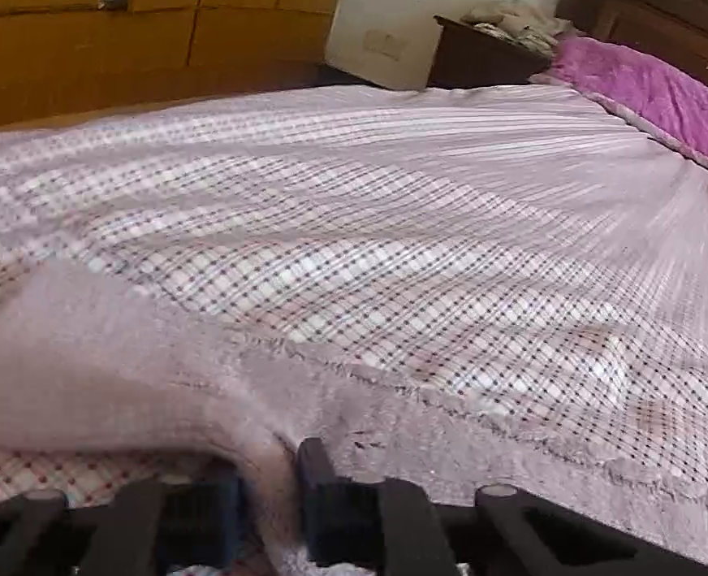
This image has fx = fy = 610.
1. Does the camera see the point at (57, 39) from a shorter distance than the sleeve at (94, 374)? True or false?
False
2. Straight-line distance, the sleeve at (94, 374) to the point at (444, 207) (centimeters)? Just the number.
27.3
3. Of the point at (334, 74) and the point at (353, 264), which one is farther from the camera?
point at (334, 74)
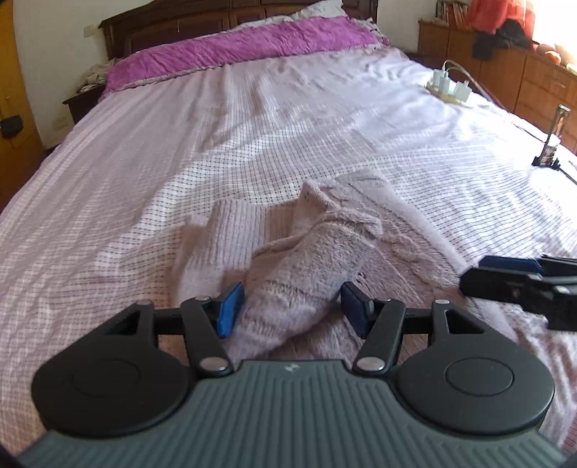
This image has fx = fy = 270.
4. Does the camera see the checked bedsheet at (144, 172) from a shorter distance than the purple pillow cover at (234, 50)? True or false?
True
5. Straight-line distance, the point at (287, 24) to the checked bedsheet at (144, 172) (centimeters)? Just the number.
146.6
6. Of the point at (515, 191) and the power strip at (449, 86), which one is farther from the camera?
power strip at (449, 86)
